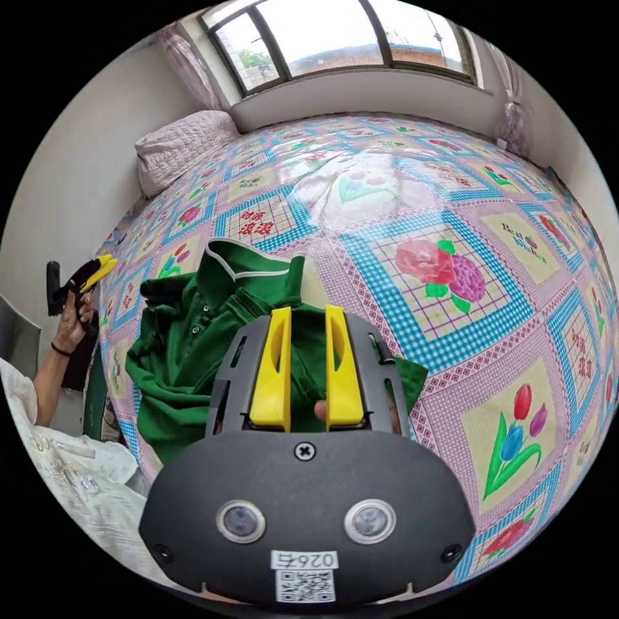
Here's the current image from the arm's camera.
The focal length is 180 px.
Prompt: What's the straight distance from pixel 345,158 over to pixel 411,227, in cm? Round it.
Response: 44

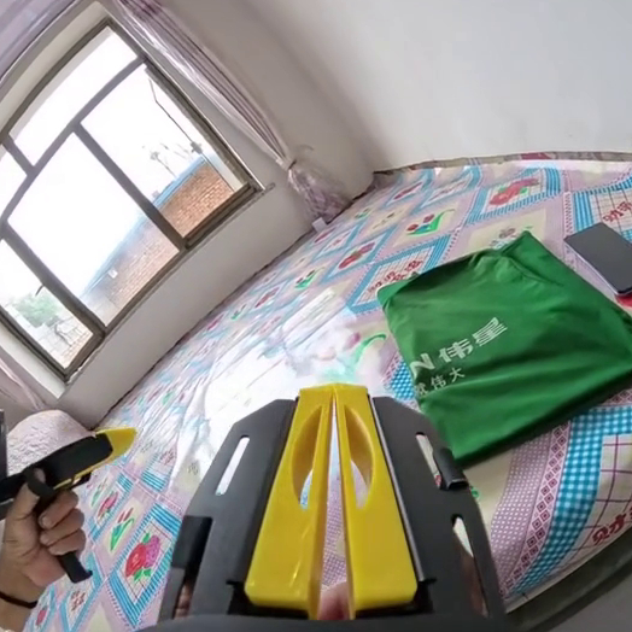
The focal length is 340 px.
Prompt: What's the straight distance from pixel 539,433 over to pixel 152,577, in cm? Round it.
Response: 82

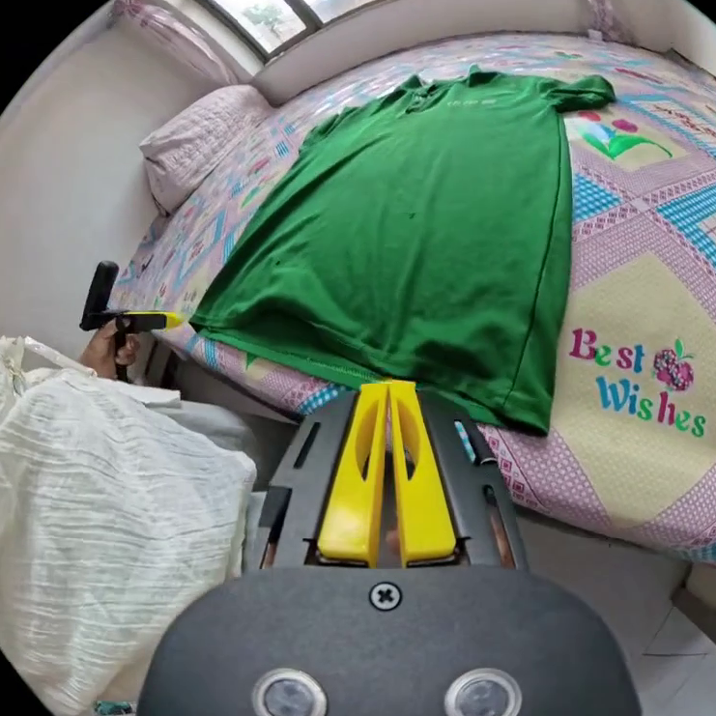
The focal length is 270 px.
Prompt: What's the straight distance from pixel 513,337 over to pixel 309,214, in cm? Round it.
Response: 43

